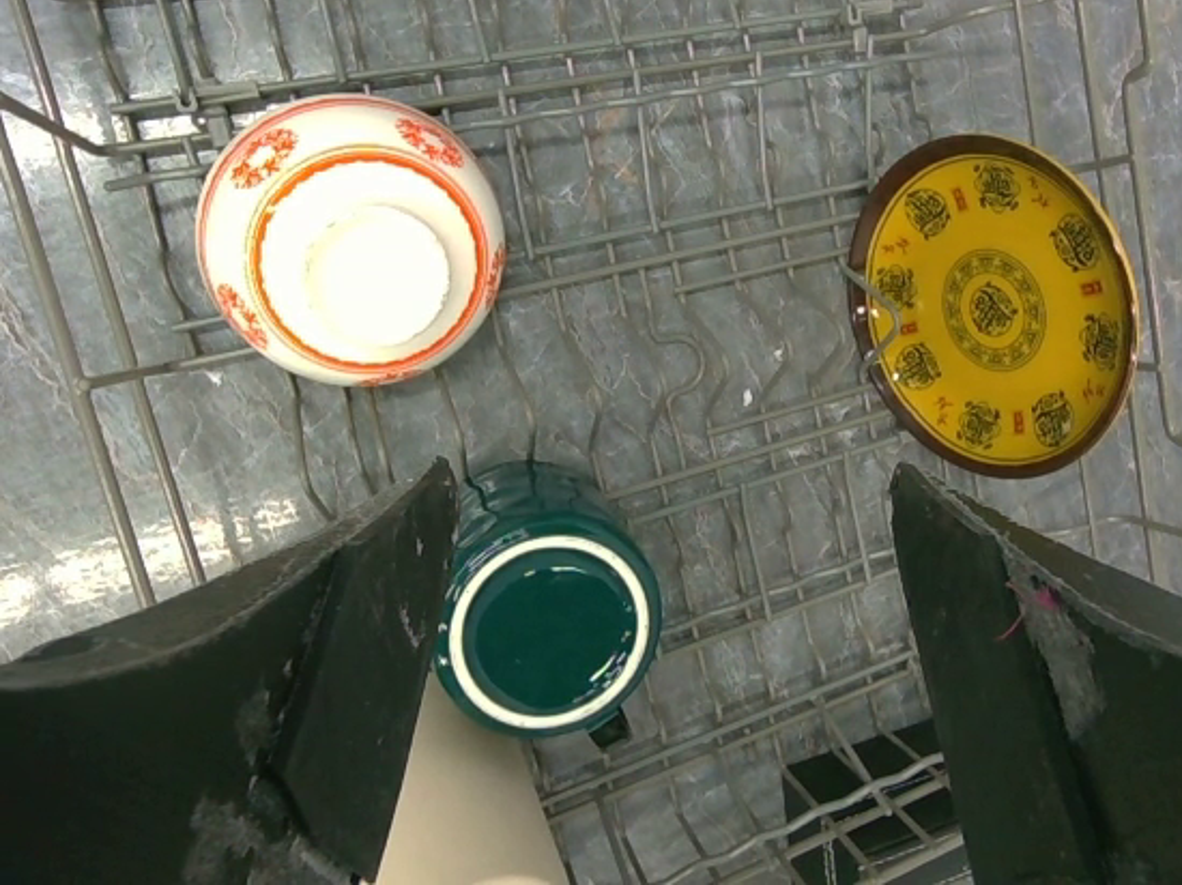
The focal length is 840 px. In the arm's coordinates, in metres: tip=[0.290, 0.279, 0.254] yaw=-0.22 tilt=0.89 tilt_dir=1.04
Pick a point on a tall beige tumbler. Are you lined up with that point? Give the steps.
Tall beige tumbler: pixel (463, 823)
Where the gripper would land if lowered straight down: (486, 405)
Error right in the image ≈ -0.025 m
Error up in the image ≈ -0.127 m
Image right, in the arm's axes = (cos(yaw), sin(yaw)) = (cos(-0.22), sin(-0.22)) = (0.976, -0.218)
Image up, in the arm's axes = (-sin(yaw), cos(yaw)) = (0.218, 0.976)
Move = error right × image right + error up × image up = -0.025 × (0.976, -0.218) + (-0.127) × (0.218, 0.976) = (-0.052, -0.119) m
New position = tip + move = (0.290, 0.279) + (-0.052, -0.119) = (0.238, 0.160) m
Distance to move = √((-0.052)² + (-0.119)²) = 0.130 m
Lined up (within 0.02 m)? 0.130 ≥ 0.02, so no
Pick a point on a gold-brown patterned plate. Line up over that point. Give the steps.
Gold-brown patterned plate: pixel (993, 306)
Where the gripper would land if lowered straight down: (486, 405)
Error right in the image ≈ 0.209 m
Error up in the image ≈ 0.042 m
Image right, in the arm's axes = (cos(yaw), sin(yaw)) = (cos(-0.22), sin(-0.22)) = (0.976, -0.218)
Image up, in the arm's axes = (-sin(yaw), cos(yaw)) = (0.218, 0.976)
Move = error right × image right + error up × image up = 0.209 × (0.976, -0.218) + 0.042 × (0.218, 0.976) = (0.213, -0.005) m
New position = tip + move = (0.290, 0.279) + (0.213, -0.005) = (0.503, 0.274) m
Distance to move = √(0.213² + (-0.005)²) = 0.213 m
Lined up already (within 0.02 m)? 0.213 ≥ 0.02, so no
